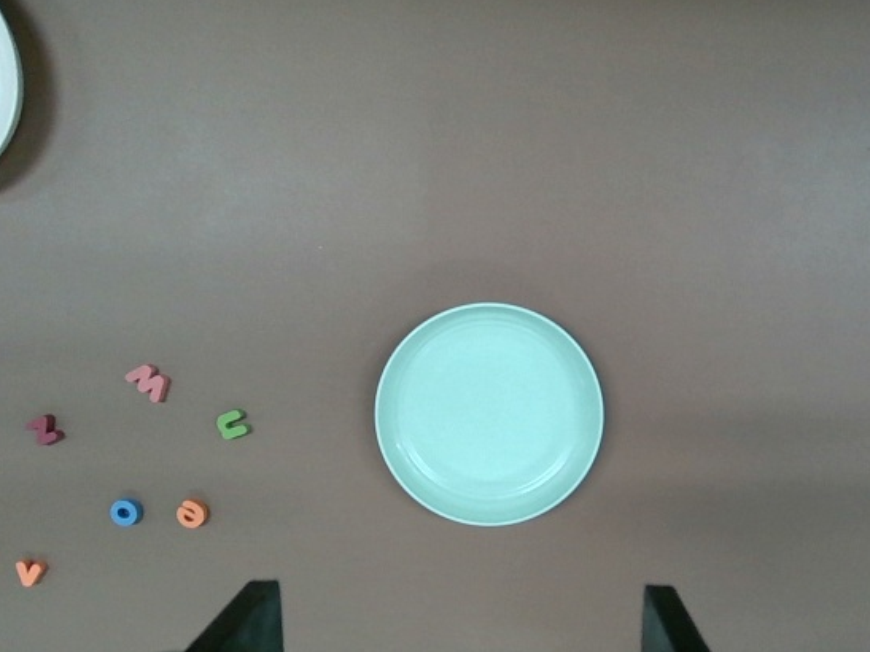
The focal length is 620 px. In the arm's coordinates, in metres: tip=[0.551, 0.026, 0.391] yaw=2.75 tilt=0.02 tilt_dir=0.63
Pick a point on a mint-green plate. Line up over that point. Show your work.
Mint-green plate: at (489, 391)
Going straight down, the gripper lands at: (497, 381)
Error right in the picture ≈ -0.008 m
Error up in the picture ≈ -0.009 m
Picture right, in the arm's axes = (cos(yaw), sin(yaw)) = (cos(2.75), sin(2.75)) = (-0.924, 0.382)
Picture up, in the arm's axes = (-sin(yaw), cos(yaw)) = (-0.382, -0.924)
Move = error right · picture right + error up · picture up = -0.008 · (-0.924, 0.382) + (-0.009) · (-0.382, -0.924) = (0.011, 0.005) m
Goal = tip + move = (0.551, 0.026) + (0.011, 0.005) = (0.562, 0.031) m
Distance to move = √(0.011² + 0.005²) = 0.012 m
Lined up already (within 0.02 m)? 0.012 < 0.02, so yes
